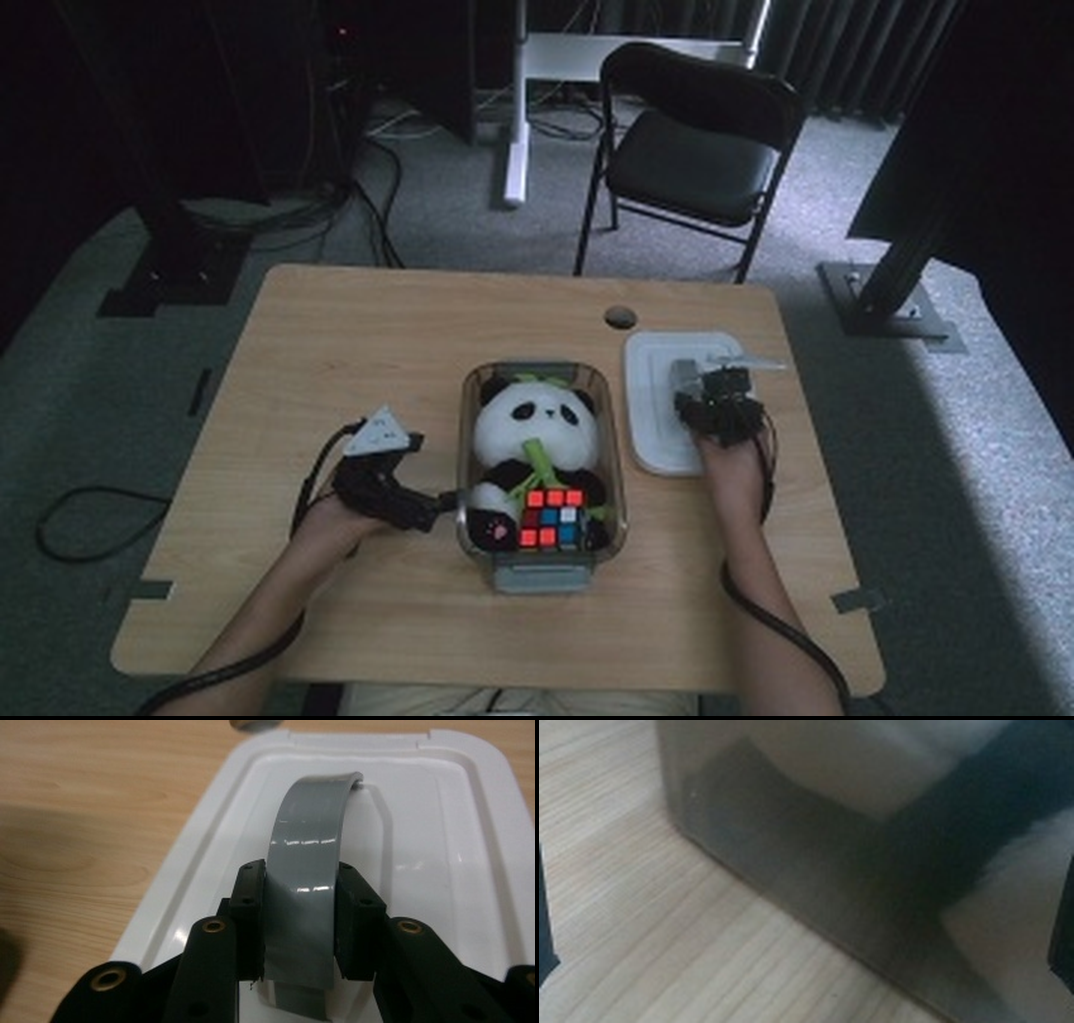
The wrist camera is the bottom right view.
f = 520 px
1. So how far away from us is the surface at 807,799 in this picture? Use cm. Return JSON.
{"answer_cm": 13.5}
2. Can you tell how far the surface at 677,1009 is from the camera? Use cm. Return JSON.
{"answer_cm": 14.5}
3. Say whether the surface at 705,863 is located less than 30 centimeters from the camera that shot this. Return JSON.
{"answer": true}
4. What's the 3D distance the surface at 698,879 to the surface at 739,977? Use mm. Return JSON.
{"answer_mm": 38}
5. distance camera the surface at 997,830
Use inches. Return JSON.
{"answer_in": 4.1}
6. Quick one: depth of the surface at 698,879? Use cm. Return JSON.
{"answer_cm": 17.3}
